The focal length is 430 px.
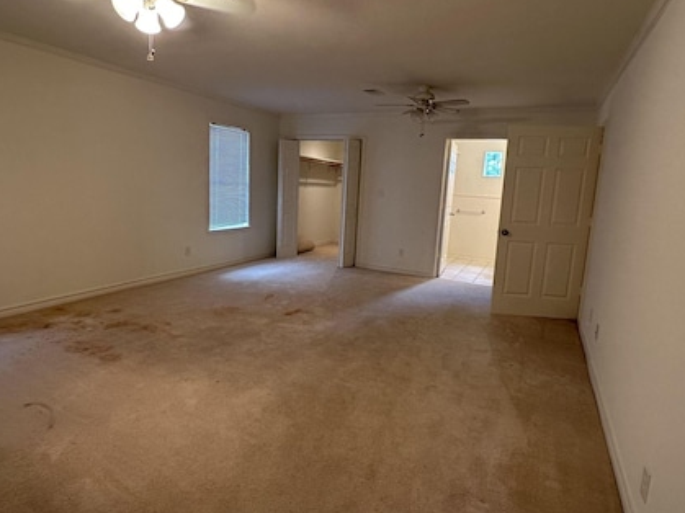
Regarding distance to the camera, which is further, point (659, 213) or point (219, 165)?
point (219, 165)

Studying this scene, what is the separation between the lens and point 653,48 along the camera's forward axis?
245cm

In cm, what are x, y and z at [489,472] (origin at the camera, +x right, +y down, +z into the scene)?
(70, 103, 206)

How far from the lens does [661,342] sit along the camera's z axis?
1696 millimetres

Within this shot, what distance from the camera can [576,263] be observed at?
4.53 metres

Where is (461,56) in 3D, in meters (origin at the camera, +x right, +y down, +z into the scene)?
(0.96, -1.62, 3.47)

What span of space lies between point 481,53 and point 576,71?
1.00m

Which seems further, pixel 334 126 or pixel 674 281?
pixel 334 126

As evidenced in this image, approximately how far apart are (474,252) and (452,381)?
16.8 feet

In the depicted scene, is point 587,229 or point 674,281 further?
point 587,229

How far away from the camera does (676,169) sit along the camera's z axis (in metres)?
1.78

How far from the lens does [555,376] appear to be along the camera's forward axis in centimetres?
317

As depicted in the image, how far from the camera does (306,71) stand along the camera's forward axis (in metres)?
4.12

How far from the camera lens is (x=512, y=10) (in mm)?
2560

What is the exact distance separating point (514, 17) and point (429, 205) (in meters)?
3.60

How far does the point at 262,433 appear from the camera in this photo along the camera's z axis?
2261 millimetres

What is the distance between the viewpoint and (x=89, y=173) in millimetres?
4201

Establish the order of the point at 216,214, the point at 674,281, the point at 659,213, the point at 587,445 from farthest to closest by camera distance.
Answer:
the point at 216,214, the point at 587,445, the point at 659,213, the point at 674,281

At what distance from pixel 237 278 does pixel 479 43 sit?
12.7 feet

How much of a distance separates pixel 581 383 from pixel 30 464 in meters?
3.32

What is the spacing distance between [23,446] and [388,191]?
528cm

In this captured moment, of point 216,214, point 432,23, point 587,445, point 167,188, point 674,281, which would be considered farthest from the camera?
point 216,214

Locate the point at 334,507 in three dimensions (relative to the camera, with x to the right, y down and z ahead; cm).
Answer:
(-4, 105, 179)
